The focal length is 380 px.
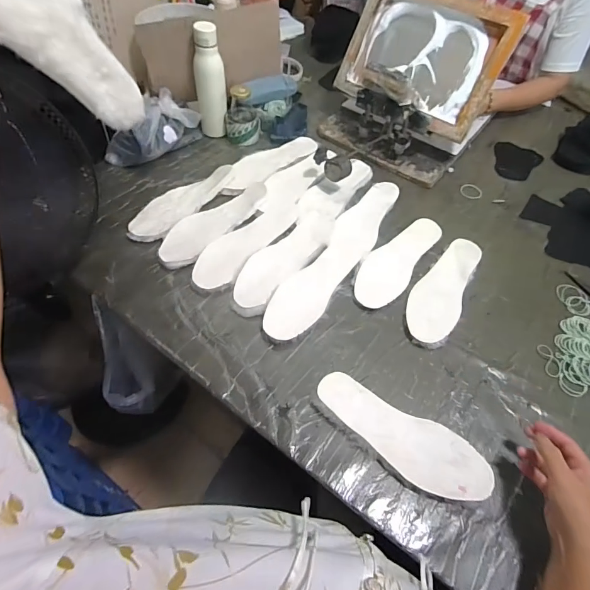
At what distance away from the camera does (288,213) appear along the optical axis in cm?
79.9

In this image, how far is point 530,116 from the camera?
104.1 centimetres

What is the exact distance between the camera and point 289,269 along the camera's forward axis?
705mm

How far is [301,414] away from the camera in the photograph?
0.577 meters

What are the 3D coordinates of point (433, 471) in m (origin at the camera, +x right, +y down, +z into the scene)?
(0.190, 0.241, 0.516)

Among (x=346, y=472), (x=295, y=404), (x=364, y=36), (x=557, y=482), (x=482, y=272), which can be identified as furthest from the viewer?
(x=364, y=36)

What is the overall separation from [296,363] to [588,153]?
0.875 meters

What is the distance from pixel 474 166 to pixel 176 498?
1284 mm

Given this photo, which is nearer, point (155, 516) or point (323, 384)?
point (155, 516)

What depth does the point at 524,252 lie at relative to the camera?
0.745 meters

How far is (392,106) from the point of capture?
0.865 metres

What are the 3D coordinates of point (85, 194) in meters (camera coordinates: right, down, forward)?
(-0.352, -0.171, 0.663)

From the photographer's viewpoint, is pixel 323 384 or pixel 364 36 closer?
pixel 323 384

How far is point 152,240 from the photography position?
2.491 ft

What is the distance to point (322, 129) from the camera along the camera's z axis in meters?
0.996

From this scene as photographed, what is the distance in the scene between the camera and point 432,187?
0.873 meters

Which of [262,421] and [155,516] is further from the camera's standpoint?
[262,421]

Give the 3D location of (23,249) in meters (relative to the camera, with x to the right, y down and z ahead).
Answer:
(-0.505, -0.085, 0.741)

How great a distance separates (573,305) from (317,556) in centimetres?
65.5

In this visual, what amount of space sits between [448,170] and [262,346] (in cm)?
64.0

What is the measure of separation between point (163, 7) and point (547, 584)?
124.3 centimetres

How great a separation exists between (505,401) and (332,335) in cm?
29.0

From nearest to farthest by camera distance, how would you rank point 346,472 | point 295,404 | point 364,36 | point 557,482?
1. point 557,482
2. point 346,472
3. point 295,404
4. point 364,36
